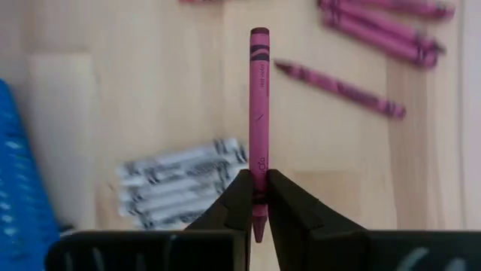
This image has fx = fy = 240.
Are the gripper and the magenta crayon at (297, 71) aligned to within 1 in?
no
Given the gripper's current pointing direction, how far ahead of the fingertips is the blue slotted plastic basket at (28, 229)?
0.7 in
Left of the end effector or right of it, where's the blue slotted plastic basket?
left
Question for the scene: gripper goes 6 in ahead in its facing direction — is the magenta crayon at (297, 71) still beyond it?
no
